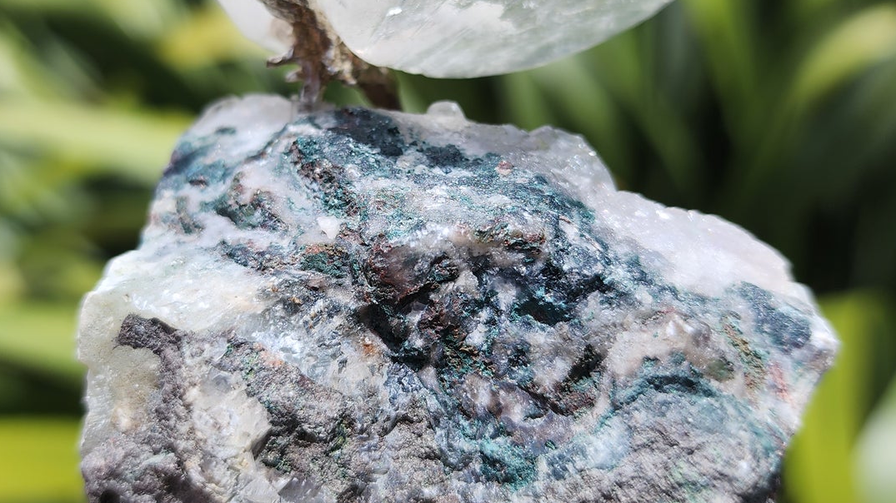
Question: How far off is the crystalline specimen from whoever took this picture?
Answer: 0.170 meters, roughly.

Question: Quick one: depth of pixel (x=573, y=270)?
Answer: Roughly 0.172 meters.

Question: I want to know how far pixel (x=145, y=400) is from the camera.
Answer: Roughly 0.169 meters.

